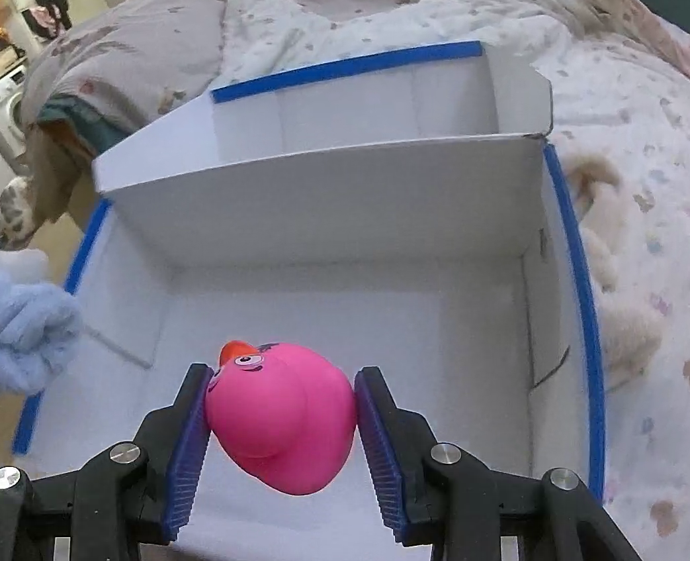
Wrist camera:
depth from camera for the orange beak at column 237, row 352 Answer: Approx. 10.9 centimeters.
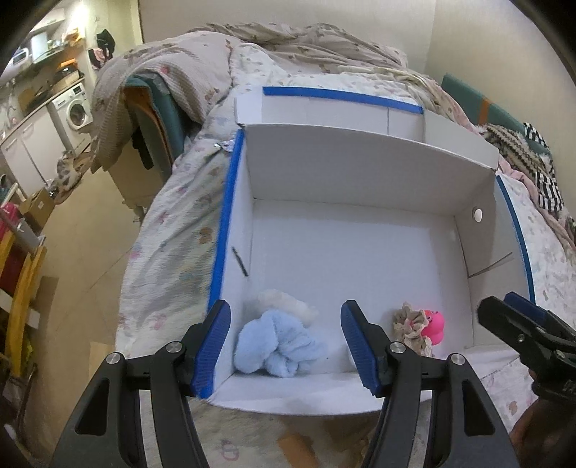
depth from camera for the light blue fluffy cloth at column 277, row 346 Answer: Approx. 18.1 centimeters.
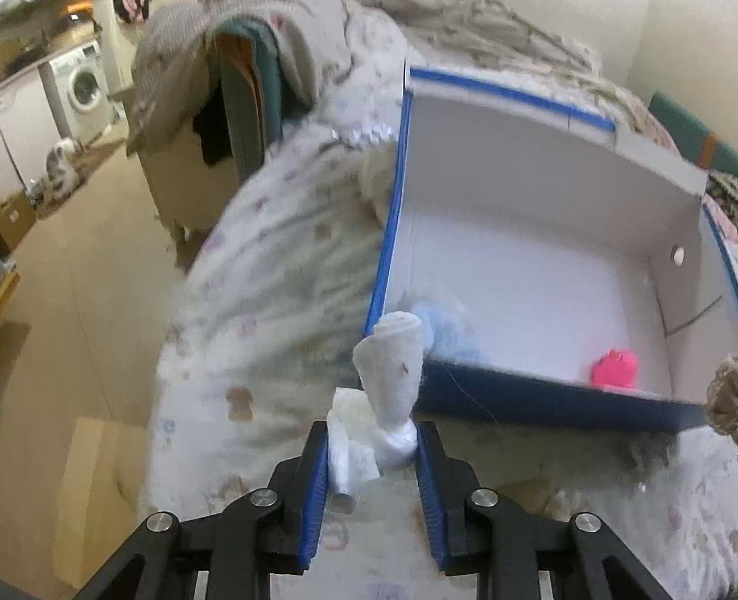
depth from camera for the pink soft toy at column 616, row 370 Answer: Approx. 23.2 centimeters.
